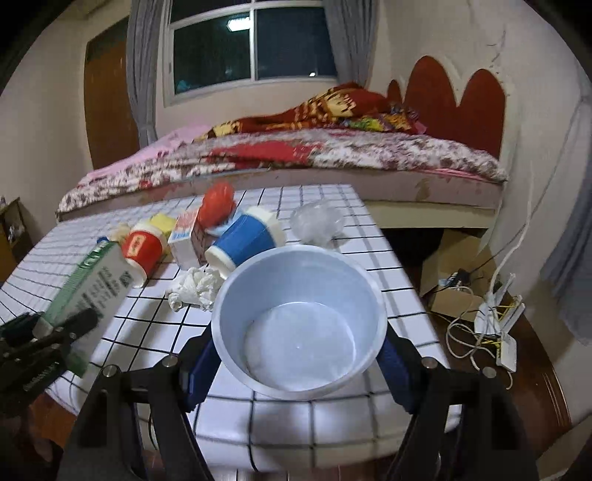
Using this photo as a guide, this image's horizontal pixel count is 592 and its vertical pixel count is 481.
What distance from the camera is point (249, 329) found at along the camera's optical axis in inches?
5.06

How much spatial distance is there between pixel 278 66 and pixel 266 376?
223.1 centimetres

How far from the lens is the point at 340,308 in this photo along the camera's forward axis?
0.131 meters

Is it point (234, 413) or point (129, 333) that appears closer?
point (234, 413)

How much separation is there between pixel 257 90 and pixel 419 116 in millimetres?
1344

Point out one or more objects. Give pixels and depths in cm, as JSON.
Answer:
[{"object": "tipped blue cup", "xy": [244, 237], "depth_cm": 25.3}, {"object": "table", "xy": [333, 414], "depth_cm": 13.9}, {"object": "small box", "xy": [183, 241], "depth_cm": 27.2}]

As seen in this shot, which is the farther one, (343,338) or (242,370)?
(343,338)

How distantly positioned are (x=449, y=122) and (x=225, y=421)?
1.387 meters

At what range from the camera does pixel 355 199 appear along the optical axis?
459 millimetres

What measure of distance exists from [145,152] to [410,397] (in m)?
1.425

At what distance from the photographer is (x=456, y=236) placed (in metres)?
0.792

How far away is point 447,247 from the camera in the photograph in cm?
83.0

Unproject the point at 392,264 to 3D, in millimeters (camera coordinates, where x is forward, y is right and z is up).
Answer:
(278, 123, -12)

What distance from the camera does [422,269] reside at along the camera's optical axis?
917 mm

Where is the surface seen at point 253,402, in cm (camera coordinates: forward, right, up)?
(15.0, -3.5, -11.6)

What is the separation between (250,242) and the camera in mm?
253

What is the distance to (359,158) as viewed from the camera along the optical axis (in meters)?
0.572

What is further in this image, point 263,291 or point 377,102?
point 377,102
